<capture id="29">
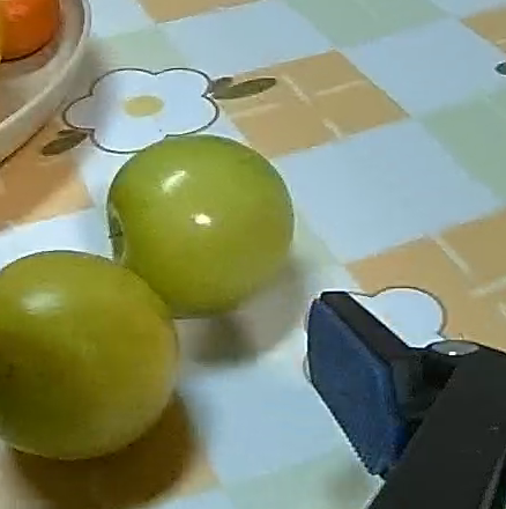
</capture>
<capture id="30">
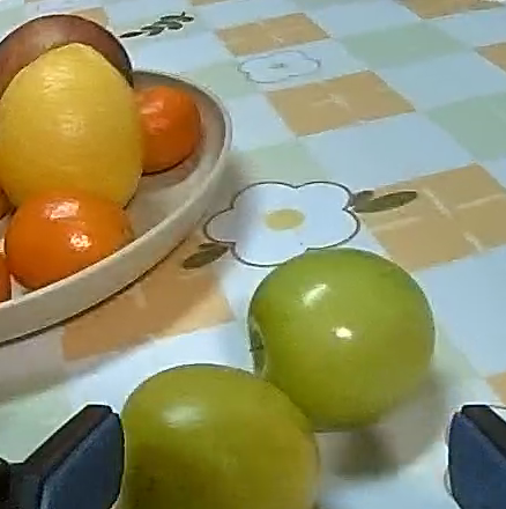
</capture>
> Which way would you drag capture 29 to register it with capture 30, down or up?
Down
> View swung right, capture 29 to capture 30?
No
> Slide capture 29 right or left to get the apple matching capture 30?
Right
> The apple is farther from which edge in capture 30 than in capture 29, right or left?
Left
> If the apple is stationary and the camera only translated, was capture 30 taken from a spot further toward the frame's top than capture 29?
Yes
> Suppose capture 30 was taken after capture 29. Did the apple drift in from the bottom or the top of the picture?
The top
